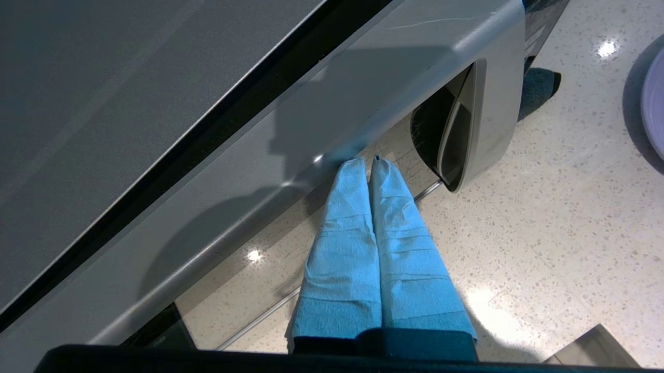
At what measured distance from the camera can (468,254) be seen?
35.2cm

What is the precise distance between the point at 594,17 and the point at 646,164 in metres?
0.165

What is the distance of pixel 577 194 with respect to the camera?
1.094 feet

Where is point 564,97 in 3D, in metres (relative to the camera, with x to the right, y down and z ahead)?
(0.246, -0.096, 0.353)

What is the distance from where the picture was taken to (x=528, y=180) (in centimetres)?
34.8

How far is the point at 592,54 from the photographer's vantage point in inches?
13.78

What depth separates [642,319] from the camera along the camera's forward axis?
30.4 centimetres

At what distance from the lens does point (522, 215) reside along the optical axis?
34.4 centimetres

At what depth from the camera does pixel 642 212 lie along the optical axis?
317 millimetres

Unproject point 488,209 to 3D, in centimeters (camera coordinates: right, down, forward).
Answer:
(16.4, 2.4, 35.4)

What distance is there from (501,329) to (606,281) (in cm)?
10.8

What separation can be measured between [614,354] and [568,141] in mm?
206

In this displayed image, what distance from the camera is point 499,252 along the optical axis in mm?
345

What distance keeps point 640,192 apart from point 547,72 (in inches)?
5.84
